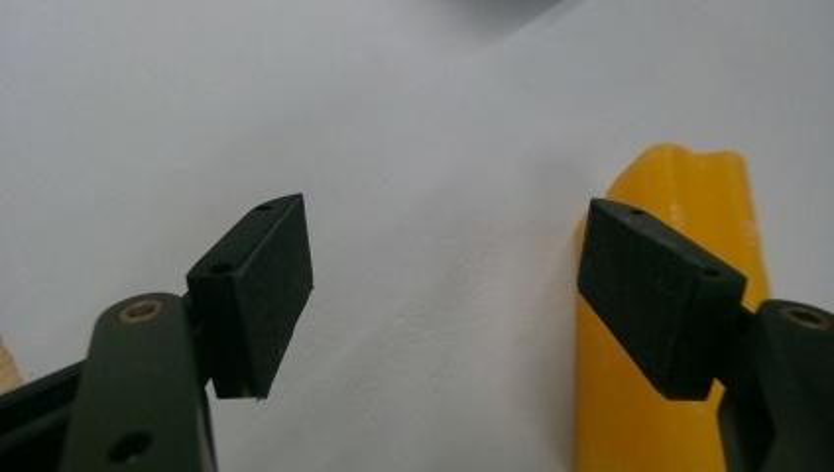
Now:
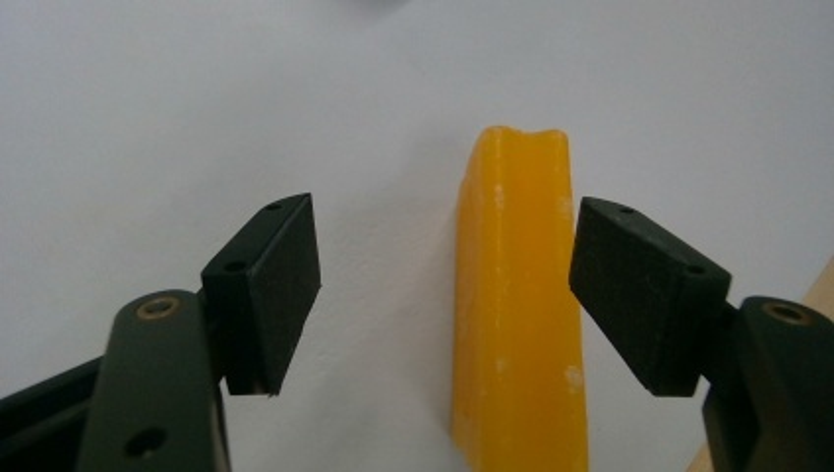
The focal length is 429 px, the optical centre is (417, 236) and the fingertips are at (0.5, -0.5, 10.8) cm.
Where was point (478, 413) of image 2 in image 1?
[661, 452]
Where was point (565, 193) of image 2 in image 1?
[748, 218]
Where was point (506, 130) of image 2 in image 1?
[675, 149]
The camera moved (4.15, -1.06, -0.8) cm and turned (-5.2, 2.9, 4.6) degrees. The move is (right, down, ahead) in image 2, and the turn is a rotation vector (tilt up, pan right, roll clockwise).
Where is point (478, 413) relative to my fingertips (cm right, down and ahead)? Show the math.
Match in image 1: (661, 452)
Lens distortion: small
With the camera's turn undone = (661, 452) rotated by (5.2, -2.9, -4.6) degrees = (638, 382)
Parallax in x = 638 - 478 = 160 px
Pixels from centre = 638 - 417 = 221 px
Depth = (focal length * move right - pixels from centre * move ahead) / parallax = (429 * 4.15 - 221 * (-0.8)) / 160 = (1780.35 - (-176.8)) / 160 = 1957.15 / 160 = 12.2 cm
Right of the camera = (x - centre x) * depth / focal length = (478 - 417) * 12.2 / 429 = 1.7 cm
Down from the camera = (y - centre y) * depth / focal length = (413 - 236) * 12.2 / 429 = 5.0 cm
From the fingertips = (right, down, depth) - fingertips = (1.7, 5.0, 12.2) - (0.5, -0.5, 10.8) = (1.2, 5.5, 1.4) cm
Between the fingers? no
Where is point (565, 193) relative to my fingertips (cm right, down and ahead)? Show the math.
Match in image 1: (748, 218)
Lens distortion: small
With the camera's turn undone = (748, 218) rotated by (5.2, -2.9, -4.6) degrees = (714, 155)
Parallax in x = 714 - 565 = 149 px
Pixels from centre = 714 - 417 = 297 px
Depth = (focal length * move right - pixels from centre * move ahead) / parallax = (429 * 4.15 - 297 * (-0.8)) / 149 = (1780.35 - (-237.6)) / 149 = 2017.95 / 149 = 13.5 cm
Right of the camera = (x - centre x) * depth / focal length = (565 - 417) * 13.5 / 429 = 4.7 cm
Down from the camera = (y - centre y) * depth / focal length = (193 - 236) * 13.5 / 429 = -1.4 cm
From the fingertips = (right, down, depth) - fingertips = (4.7, -1.4, 13.5) - (0.5, -0.5, 10.8) = (4.2, -0.9, 2.7) cm
Between the fingers? no
